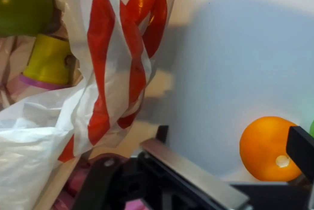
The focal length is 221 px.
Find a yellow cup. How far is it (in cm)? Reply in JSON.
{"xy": [51, 60], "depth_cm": 24.3}
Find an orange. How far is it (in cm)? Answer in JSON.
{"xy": [264, 150], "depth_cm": 24.2}
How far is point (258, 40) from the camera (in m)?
0.263
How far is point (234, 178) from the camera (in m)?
0.308
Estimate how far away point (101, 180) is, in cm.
9.2
